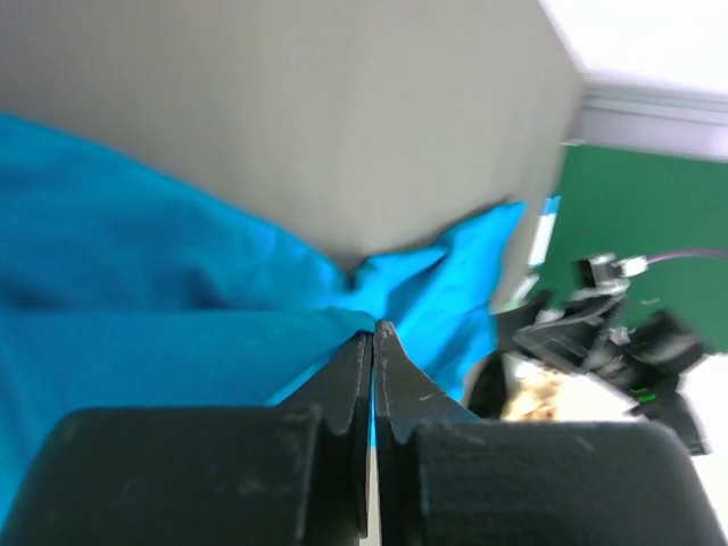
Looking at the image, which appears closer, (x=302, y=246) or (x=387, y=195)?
(x=302, y=246)

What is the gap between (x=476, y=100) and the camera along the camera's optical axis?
0.355 m

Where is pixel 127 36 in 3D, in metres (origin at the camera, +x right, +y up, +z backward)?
(-0.071, 0.069, -0.129)

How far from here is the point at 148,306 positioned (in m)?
0.159

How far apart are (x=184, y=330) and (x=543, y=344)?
0.415 metres

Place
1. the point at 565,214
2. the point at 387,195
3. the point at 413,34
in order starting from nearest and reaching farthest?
the point at 413,34 < the point at 387,195 < the point at 565,214

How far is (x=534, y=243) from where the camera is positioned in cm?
74.8

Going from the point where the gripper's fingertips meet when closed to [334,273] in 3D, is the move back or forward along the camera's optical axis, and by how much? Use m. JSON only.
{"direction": "forward", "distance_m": 0.082}

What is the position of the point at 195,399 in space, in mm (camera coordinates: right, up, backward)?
(-59, -43, -150)

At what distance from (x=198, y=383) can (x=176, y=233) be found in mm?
54

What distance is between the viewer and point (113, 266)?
0.476ft

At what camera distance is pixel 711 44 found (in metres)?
0.448

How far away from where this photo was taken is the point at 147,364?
14.5cm

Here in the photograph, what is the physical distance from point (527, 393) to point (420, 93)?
52.1 centimetres

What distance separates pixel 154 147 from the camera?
0.478 ft

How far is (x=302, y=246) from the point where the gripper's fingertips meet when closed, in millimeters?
76

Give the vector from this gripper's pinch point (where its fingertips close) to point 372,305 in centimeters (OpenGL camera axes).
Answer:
(0.1, 0.0, -12.2)

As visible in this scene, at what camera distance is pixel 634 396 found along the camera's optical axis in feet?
1.735

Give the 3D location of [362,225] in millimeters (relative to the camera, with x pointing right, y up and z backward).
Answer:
(-5, 29, -271)

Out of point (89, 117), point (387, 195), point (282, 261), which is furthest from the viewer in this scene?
point (387, 195)

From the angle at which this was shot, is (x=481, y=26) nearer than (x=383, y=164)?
No

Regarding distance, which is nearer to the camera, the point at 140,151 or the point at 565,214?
the point at 140,151

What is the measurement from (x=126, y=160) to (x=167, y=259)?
0.125ft

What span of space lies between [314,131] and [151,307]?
107 millimetres

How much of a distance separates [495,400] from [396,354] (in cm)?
61.3

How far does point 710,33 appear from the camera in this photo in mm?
422

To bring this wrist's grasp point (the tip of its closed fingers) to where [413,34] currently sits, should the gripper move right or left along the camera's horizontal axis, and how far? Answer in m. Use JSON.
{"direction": "right", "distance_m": 0.024}
